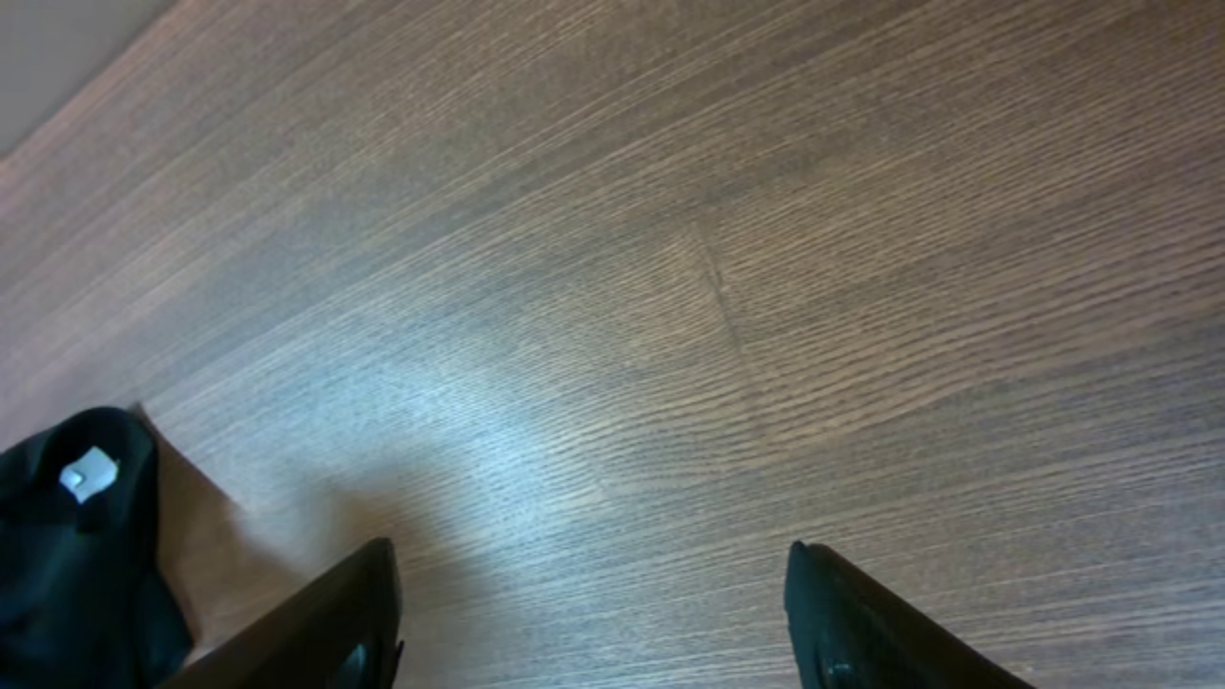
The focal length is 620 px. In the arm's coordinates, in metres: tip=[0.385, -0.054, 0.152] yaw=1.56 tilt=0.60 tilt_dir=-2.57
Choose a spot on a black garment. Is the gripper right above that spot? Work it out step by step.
Black garment: at (90, 619)
Spot straight below the gripper: (750, 454)
Error right in the picture ≈ -0.397 m
Error up in the picture ≈ -0.120 m
Picture right, in the arm's axes = (cos(yaw), sin(yaw)) = (cos(1.56), sin(1.56)) = (0.011, 1.000)
Picture up, in the arm's axes = (-sin(yaw), cos(yaw)) = (-1.000, 0.011)
Move = error right × picture right + error up × picture up = -0.397 × (0.011, 1.000) + (-0.120) × (-1.000, 0.011) = (0.116, -0.398) m
New position = tip + move = (0.385, -0.054) + (0.116, -0.398) = (0.501, -0.452) m
Distance to move = √(0.116² + (-0.398)²) = 0.415 m
Lined up (within 0.02 m)? 0.415 ≥ 0.02, so no
